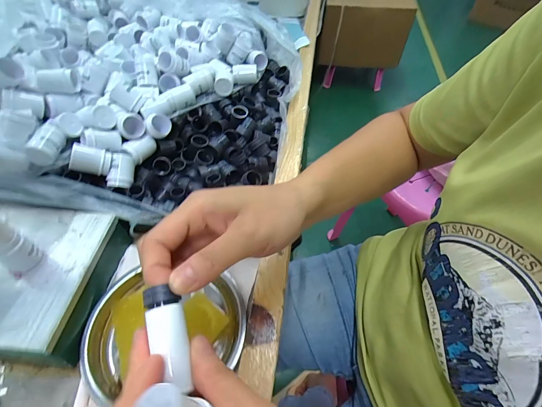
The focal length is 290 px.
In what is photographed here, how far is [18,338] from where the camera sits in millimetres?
213

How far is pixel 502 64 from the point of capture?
0.221 metres

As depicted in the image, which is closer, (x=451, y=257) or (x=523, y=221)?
(x=523, y=221)

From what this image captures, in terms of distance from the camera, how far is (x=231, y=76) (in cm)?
41.3

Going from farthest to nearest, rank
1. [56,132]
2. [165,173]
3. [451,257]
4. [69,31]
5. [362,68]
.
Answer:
[362,68], [69,31], [165,173], [56,132], [451,257]

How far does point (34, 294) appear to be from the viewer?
0.233m

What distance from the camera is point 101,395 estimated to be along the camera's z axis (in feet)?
0.707

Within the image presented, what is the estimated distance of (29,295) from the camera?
232 mm

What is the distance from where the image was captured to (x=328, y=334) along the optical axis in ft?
1.241

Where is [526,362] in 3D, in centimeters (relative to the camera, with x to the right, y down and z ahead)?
(14.7, 9.1, 16.4)

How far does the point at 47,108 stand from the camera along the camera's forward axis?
0.335m

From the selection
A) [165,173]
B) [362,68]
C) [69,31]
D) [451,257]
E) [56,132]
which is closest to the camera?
[451,257]

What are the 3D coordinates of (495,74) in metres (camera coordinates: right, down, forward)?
(0.176, -0.101, 0.226)

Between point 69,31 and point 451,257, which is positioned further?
point 69,31

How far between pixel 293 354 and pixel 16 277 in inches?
12.42

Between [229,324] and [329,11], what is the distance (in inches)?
59.55

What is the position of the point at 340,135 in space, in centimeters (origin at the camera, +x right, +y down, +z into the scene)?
(40.8, -40.0, 170.6)

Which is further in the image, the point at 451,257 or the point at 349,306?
the point at 349,306

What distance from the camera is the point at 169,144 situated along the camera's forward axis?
360 millimetres

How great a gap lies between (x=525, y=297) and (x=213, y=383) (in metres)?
0.193

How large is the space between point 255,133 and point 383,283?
0.802 ft

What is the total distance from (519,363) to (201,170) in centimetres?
31.5

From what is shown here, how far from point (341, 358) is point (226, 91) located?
389 mm
